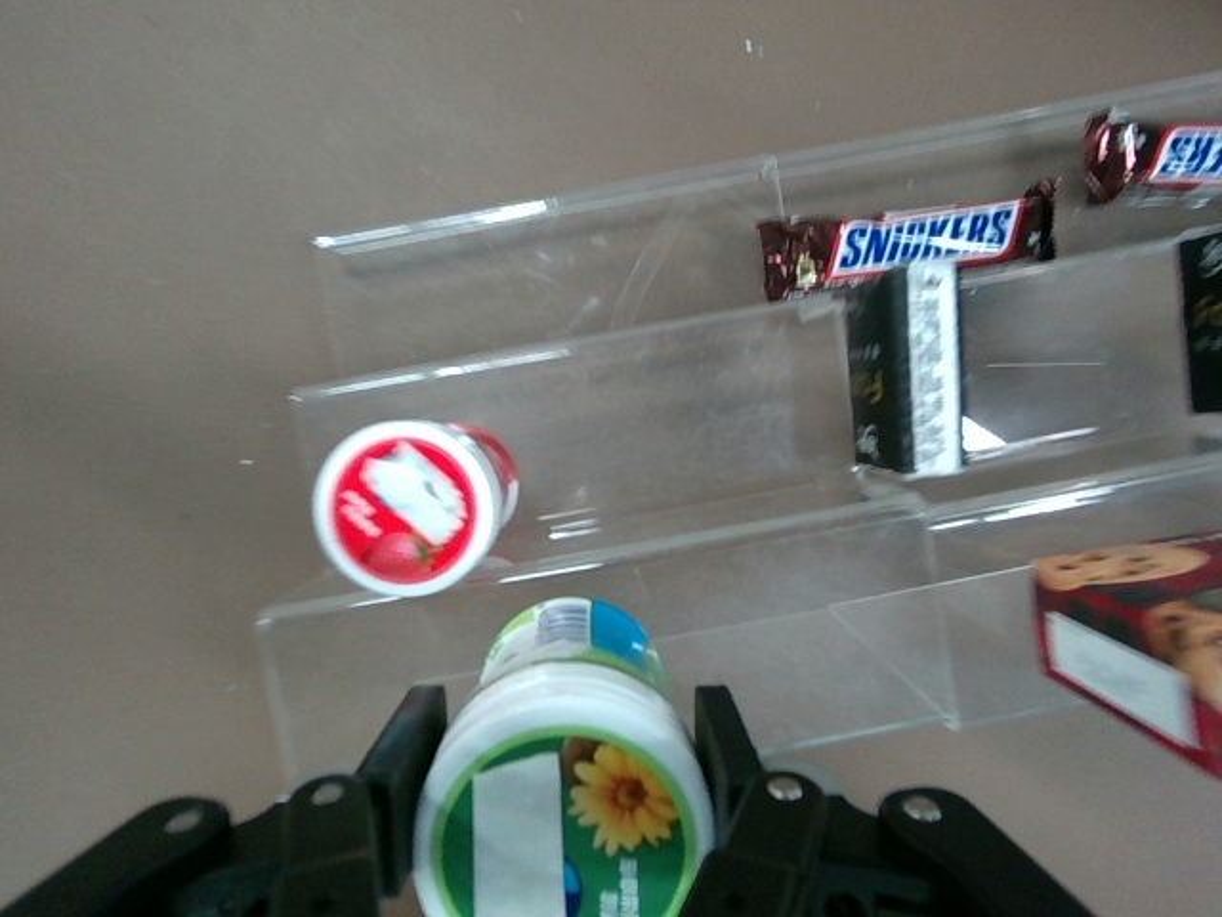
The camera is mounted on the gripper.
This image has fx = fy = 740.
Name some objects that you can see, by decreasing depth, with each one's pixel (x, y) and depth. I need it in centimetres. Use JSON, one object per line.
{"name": "snickers candy bar", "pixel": [802, 256], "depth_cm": 35.4}
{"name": "snickers candy bar", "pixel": [1121, 153], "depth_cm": 34.8}
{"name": "clear acrylic display rack", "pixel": [678, 440], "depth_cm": 32.1}
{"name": "black box", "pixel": [902, 325], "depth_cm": 25.4}
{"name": "red white yogurt cup", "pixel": [409, 507], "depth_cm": 22.4}
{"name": "red cookie box", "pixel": [1135, 629], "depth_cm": 20.0}

